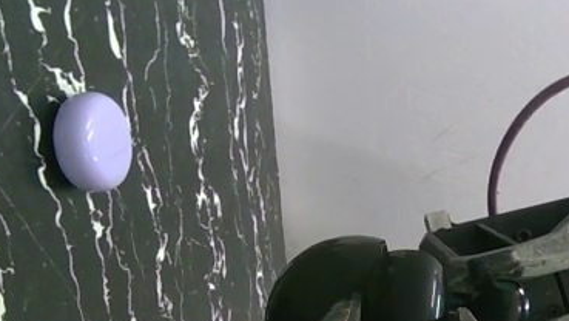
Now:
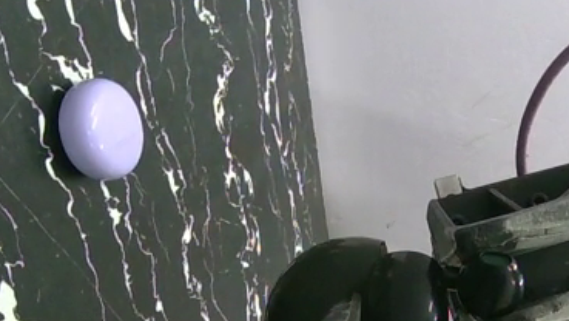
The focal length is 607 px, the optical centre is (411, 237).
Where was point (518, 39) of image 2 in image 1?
[477, 79]
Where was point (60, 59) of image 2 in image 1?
[57, 71]
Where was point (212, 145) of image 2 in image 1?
[186, 166]
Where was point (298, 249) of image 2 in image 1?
[259, 273]
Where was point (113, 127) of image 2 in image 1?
[106, 140]
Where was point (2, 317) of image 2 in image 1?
out of view
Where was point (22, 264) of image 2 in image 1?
[12, 271]
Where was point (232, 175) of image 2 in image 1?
[203, 196]
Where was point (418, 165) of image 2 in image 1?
[378, 196]
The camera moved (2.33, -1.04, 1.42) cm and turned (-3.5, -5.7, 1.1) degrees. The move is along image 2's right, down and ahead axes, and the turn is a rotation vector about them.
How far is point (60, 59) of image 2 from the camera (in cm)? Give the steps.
Match in image 1: (57, 71)
Lens distortion: small
Without the rotation = (57, 71) rotated by (3.5, 5.7, -1.1) degrees = (125, 46)
Disparity in x = 125 − 60 = 65 px
Pixels from centre = 125 − 411 = -286 px
Depth = (focal length × move right − pixels from centre × move ahead) ÷ disparity = (607 × 2.33 − (-286) × 1.42) ÷ 65 = (1414.31 − (-406.12)) ÷ 65 = 1820.43 ÷ 65 = 28.0 cm
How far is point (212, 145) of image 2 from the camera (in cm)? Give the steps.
Match in image 1: (186, 166)
Lens distortion: small
Without the rotation = (186, 166) rotated by (3.5, 5.7, -1.1) degrees = (249, 135)
Disparity in x = 249 − 212 = 37 px
Pixels from centre = 249 − 411 = -162 px
Depth = (focal length × move right − pixels from centre × move ahead) ÷ disparity = (607 × 2.33 − (-162) × 1.42) ÷ 37 = (1414.31 − (-230.04)) ÷ 37 = 1644.35 ÷ 37 = 44.4 cm
